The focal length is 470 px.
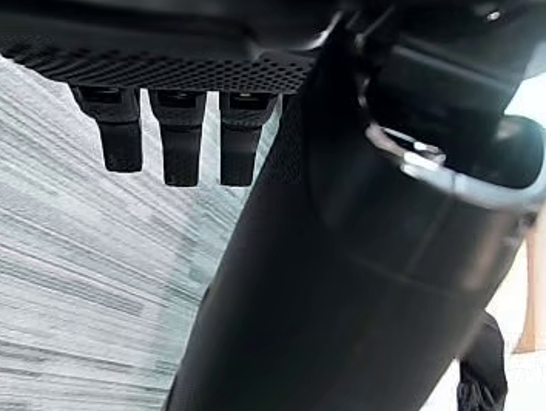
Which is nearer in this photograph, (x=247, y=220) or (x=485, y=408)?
(x=247, y=220)

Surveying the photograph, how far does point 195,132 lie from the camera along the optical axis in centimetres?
15.6

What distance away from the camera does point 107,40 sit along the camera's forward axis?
62mm

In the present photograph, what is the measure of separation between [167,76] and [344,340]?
5.3cm

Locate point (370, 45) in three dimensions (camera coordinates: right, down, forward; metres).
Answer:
(0.013, -0.021, 0.063)

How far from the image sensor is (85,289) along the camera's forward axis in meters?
0.93

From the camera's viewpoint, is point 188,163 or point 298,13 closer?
point 298,13

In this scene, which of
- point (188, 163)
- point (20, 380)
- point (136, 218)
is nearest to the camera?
point (188, 163)

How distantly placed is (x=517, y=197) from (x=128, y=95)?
9.9 centimetres

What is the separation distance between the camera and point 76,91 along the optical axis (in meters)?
0.11

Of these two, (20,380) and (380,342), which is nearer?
(380,342)

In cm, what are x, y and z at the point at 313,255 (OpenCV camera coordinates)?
(0.5, 0.6, 6.2)

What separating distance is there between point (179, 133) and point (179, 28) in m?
0.10

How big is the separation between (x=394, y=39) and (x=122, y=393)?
1137 millimetres

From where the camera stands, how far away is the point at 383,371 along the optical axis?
0.07 metres

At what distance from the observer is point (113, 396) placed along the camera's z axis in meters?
1.02

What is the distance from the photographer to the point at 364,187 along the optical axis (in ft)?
0.19

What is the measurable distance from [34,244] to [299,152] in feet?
2.87

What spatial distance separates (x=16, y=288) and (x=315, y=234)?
870 mm

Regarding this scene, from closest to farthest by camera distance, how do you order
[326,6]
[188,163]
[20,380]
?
[326,6], [188,163], [20,380]

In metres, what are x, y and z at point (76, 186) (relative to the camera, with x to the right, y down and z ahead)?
(-0.391, -0.038, 0.892)

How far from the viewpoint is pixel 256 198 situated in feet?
0.23

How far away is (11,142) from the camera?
760 mm
